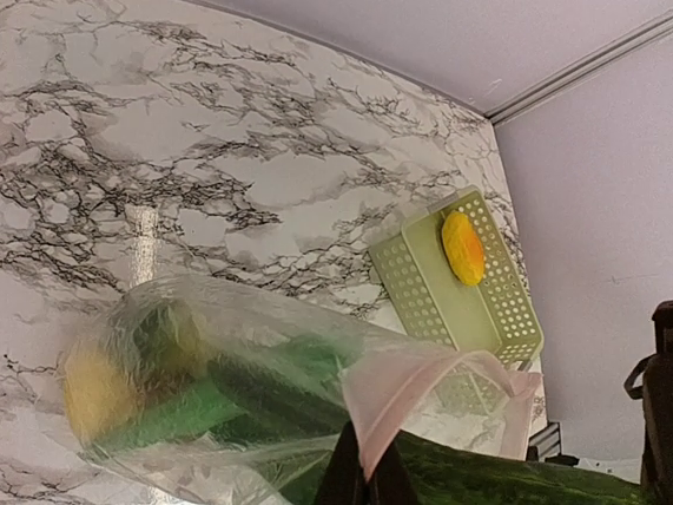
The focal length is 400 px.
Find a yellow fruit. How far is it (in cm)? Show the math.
Position in the image: (464, 250)
Endpoints: (450, 214), (477, 283)
Size in pixels = sqrt((477 - 450)^2 + (283 - 214)^2) = 74 px
True size: about 11.8 cm
Distance from the camera = focal length * true size / size in pixels = 400 * 11.8 / 74 = 63.8 cm
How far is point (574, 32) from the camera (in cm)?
64.7
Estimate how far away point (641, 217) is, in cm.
64.3
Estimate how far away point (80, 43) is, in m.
0.359
